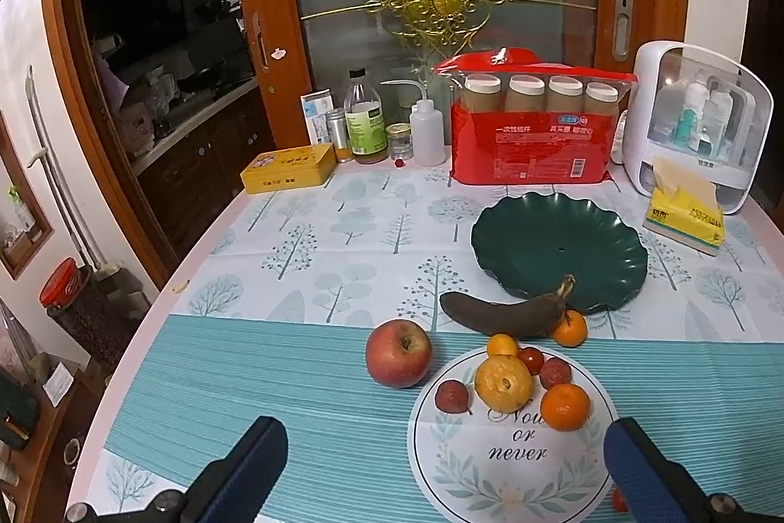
**Question:** Where would the dark green scalloped plate at pixel (527, 240) land, bottom or top, once the image is given a quarter-turn clockwise?
1. bottom 2. top
**Answer:** 1

**Question:** Shove the yellow tissue pack at pixel (683, 212) away from the red apple at pixel (397, 348): does it go left or right in this picture?
1. right 2. left
**Answer:** 1

